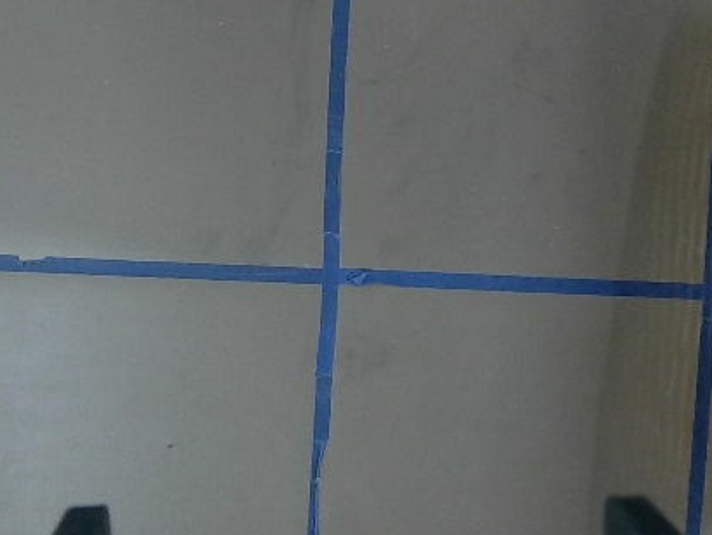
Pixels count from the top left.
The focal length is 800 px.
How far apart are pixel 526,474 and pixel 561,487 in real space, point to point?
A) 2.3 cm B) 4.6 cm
A) 2.3 cm
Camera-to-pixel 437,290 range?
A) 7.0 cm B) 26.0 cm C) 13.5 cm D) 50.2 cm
D) 50.2 cm
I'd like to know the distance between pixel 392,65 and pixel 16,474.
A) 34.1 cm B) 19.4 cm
A) 34.1 cm
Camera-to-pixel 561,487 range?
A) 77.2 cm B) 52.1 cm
B) 52.1 cm
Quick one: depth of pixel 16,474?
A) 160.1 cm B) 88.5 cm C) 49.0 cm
C) 49.0 cm
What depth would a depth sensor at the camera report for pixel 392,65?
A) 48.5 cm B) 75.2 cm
A) 48.5 cm
